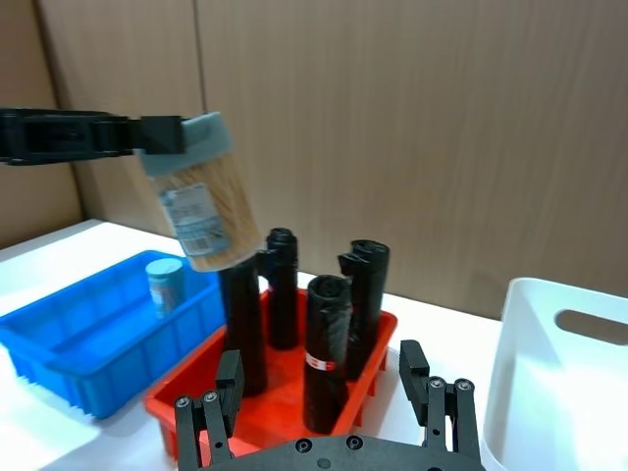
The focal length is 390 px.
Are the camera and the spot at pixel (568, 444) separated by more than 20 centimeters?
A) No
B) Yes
B)
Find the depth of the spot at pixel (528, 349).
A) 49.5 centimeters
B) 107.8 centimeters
A)
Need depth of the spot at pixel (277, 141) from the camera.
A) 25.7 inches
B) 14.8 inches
A)
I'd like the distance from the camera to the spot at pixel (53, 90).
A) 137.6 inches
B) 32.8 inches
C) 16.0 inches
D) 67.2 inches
B)
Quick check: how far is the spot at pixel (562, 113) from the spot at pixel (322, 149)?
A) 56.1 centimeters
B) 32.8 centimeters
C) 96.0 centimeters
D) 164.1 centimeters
B)
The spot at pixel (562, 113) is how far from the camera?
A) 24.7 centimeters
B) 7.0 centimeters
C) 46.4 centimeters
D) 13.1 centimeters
C)
